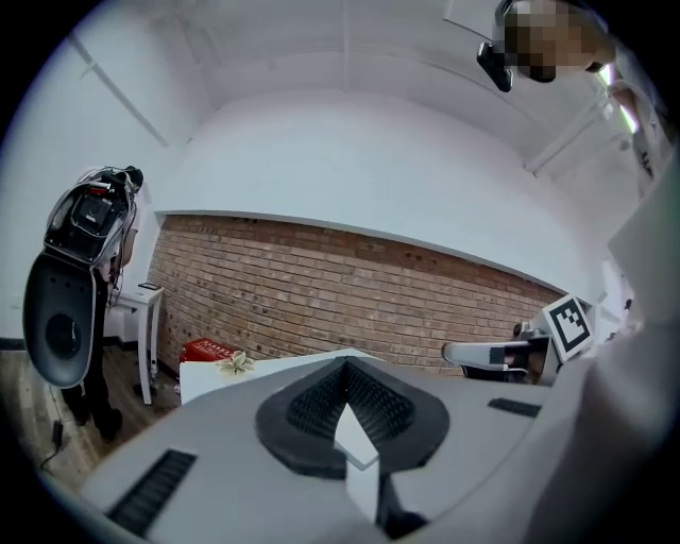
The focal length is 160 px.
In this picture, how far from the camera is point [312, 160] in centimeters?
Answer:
96.9
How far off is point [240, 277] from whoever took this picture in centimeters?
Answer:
97.3
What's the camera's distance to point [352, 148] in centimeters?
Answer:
98.4
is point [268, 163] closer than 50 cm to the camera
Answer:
nope
